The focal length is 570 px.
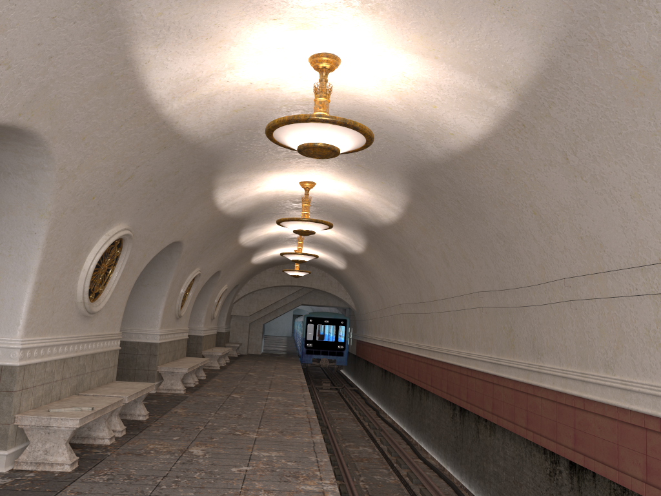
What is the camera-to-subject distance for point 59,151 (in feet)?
15.8

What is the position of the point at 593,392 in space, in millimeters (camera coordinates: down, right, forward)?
(1419, 2577, 5607)

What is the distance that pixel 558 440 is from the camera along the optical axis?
20.6ft

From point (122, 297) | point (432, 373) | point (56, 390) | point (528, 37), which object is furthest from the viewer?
point (432, 373)

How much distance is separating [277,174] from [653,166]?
626 centimetres

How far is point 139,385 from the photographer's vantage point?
27.2 feet

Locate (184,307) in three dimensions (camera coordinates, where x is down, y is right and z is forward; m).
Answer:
(1.39, -3.44, 13.45)

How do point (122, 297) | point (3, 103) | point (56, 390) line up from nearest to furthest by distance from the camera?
point (3, 103), point (56, 390), point (122, 297)

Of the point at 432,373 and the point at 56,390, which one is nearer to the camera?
the point at 56,390

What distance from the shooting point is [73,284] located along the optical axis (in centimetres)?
656

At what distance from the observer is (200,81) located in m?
5.39

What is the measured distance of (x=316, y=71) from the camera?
564cm

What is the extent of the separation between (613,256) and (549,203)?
88cm

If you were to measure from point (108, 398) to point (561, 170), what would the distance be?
5.62 metres

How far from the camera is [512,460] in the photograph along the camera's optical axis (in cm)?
773

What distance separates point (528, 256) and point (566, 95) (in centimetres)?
267

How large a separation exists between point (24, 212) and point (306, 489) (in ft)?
12.1

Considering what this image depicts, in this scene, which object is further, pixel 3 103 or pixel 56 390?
pixel 56 390

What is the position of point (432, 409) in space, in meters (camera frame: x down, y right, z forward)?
(3.38, 2.14, 11.98)

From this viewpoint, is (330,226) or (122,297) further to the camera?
(330,226)

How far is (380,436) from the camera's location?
1359 centimetres

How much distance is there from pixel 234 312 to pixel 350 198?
1528 centimetres

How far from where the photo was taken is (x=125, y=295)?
867 cm
